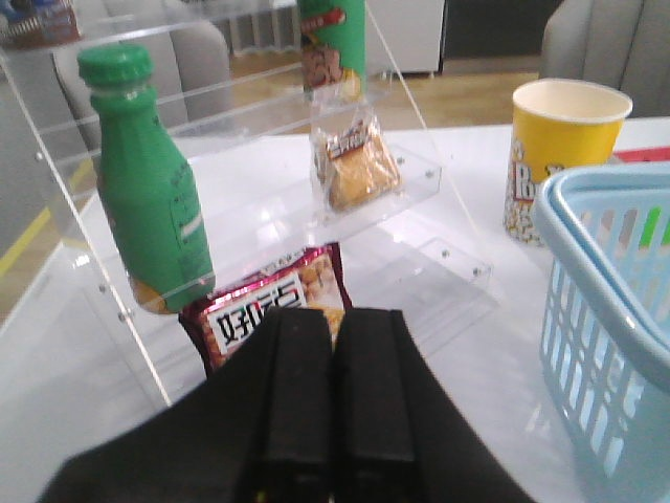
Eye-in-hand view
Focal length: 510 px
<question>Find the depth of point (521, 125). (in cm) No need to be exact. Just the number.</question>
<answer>56</answer>
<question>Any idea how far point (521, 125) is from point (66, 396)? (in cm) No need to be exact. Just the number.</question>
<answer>53</answer>
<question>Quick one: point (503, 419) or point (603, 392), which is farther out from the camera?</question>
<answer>point (503, 419)</answer>
